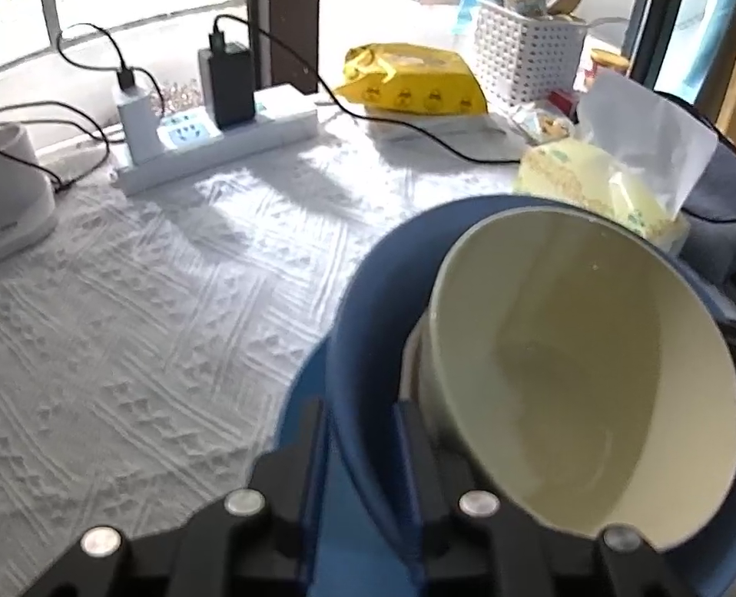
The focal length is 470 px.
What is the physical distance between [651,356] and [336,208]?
245mm

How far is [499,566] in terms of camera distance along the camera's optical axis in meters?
0.063

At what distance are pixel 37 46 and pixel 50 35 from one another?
70mm

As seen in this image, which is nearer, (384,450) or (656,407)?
(384,450)

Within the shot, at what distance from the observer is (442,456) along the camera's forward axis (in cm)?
9.8

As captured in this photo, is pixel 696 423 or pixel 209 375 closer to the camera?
pixel 696 423

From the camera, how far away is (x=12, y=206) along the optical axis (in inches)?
11.74

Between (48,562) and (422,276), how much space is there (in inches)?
8.52

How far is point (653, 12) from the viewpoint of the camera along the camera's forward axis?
731 millimetres

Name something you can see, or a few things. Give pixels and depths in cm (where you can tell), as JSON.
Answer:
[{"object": "table", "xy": [51, 385], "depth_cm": 22.4}, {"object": "blue bowl", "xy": [366, 324], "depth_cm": 13.8}, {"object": "cream bowl", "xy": [581, 370], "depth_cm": 17.3}, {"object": "blue plate", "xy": [735, 539]}]

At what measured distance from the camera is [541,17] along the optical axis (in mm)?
392

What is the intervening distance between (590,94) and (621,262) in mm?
221

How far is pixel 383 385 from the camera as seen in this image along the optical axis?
5.32 inches

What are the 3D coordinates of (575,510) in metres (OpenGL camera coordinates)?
(0.075, -0.077, -0.146)

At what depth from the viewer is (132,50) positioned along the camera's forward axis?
1446 millimetres

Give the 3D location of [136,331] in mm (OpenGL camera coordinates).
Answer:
(-137, -20, -256)

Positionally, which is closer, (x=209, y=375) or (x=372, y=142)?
(x=209, y=375)

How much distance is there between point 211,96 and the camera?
0.347 meters
